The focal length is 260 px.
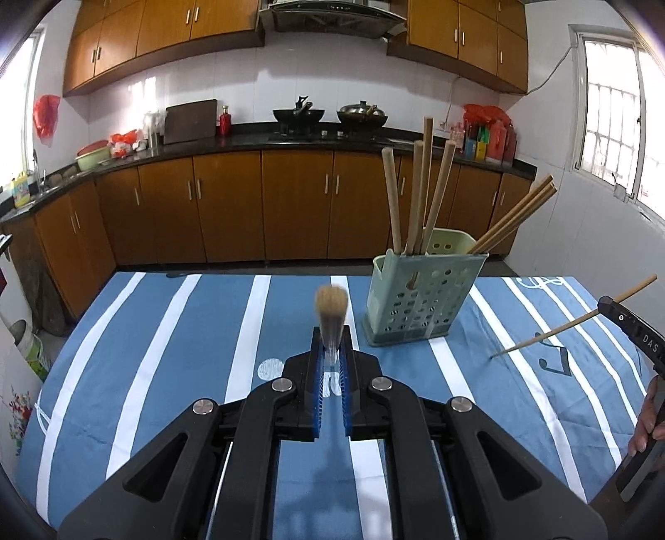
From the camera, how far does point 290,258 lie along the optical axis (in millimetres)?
1554

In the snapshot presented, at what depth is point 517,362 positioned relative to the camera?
29.5 centimetres

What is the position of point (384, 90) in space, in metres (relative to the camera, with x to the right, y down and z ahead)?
(0.384, -1.310, 1.514)

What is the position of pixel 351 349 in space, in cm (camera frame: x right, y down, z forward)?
(0.8, 3.2, 10.0)

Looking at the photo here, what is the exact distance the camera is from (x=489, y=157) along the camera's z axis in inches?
61.41

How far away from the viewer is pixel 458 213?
1.524m

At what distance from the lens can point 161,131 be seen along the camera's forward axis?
1358 mm

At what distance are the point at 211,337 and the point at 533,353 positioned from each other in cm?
49.4

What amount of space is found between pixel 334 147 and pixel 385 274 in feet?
3.757

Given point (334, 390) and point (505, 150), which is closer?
point (334, 390)

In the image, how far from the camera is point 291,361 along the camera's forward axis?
95 mm

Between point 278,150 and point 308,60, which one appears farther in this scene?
point 308,60

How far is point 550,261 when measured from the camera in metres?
1.359

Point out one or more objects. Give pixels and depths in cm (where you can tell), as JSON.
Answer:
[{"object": "wooden chopstick", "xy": [331, 314]}, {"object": "pale green perforated holder", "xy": [420, 308], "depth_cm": 29.8}]

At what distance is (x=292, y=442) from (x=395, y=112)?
2013 mm

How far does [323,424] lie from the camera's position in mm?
229

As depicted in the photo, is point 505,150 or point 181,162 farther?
point 505,150

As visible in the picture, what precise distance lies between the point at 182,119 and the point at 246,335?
1812mm
